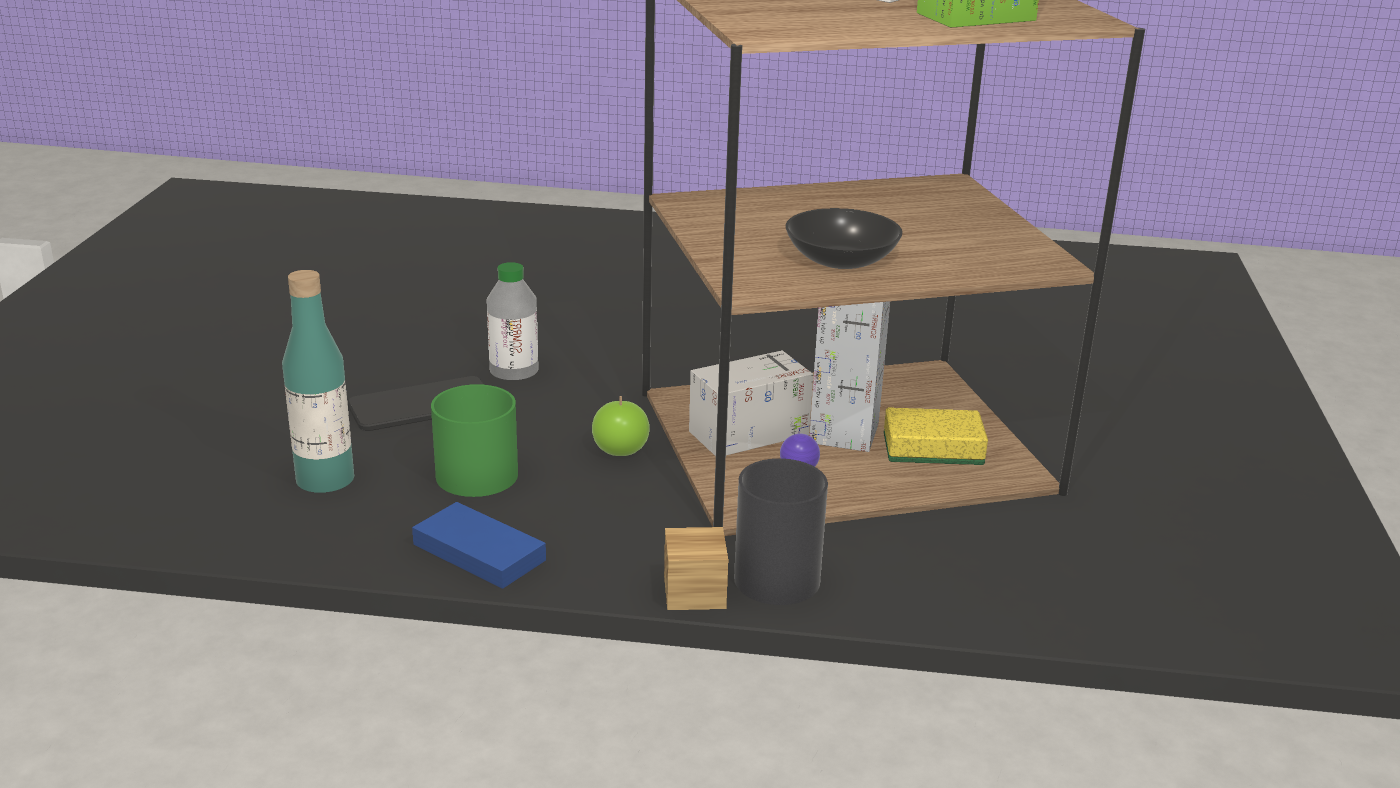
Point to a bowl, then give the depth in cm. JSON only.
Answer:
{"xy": [843, 235], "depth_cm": 148.4}

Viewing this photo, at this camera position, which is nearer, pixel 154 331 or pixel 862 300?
pixel 862 300

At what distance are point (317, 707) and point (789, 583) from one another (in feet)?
4.75

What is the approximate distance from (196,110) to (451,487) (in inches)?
155.58

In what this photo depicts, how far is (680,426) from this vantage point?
1641 mm

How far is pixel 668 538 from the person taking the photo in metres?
1.35

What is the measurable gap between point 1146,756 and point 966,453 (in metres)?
1.16

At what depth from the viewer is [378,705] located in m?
2.54

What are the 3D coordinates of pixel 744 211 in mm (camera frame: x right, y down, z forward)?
(48, -197, 1567)

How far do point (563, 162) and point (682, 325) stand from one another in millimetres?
3090

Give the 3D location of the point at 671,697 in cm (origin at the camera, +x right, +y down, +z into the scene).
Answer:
(-5.1, 53.8, 257.8)

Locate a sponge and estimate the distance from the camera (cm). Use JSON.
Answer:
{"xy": [935, 436], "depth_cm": 156.9}

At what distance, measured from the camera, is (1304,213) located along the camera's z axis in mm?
4552

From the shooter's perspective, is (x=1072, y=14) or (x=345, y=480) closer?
(x=1072, y=14)

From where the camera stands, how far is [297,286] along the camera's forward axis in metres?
1.42

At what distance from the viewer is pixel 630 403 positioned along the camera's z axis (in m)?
1.58

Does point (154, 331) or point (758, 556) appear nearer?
point (758, 556)

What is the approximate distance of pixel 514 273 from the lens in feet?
5.58

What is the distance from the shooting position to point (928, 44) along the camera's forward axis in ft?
4.17
